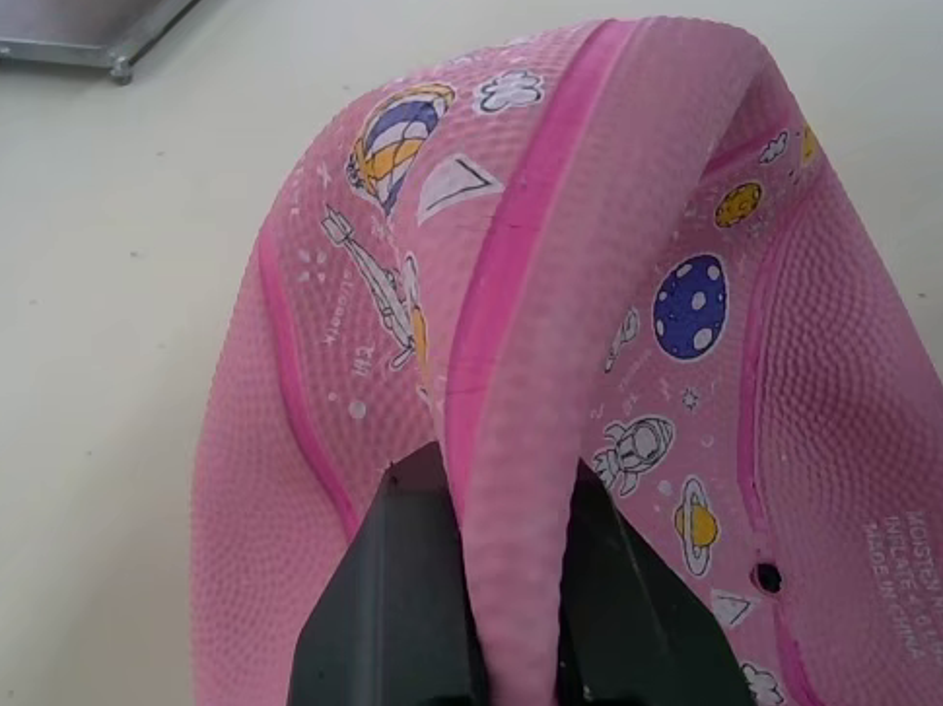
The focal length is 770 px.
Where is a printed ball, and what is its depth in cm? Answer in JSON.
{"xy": [689, 304], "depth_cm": 13.7}
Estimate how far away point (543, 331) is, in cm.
6.4
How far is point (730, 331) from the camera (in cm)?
14.2
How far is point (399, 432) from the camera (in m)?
0.116
